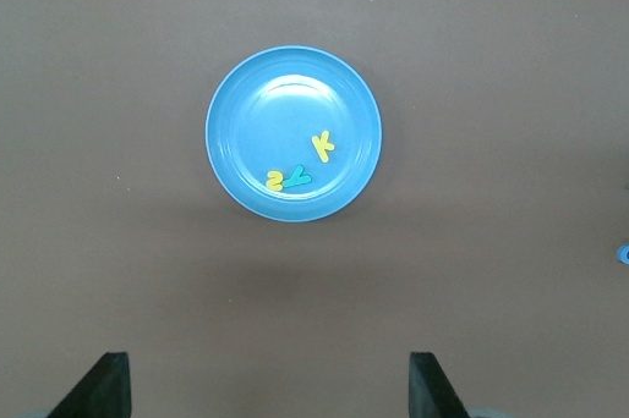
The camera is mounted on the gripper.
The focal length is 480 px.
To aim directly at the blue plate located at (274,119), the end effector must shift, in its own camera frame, up.
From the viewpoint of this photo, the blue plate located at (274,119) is 54.7 cm away.
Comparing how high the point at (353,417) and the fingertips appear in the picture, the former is lower.
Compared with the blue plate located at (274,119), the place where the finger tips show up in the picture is lower.
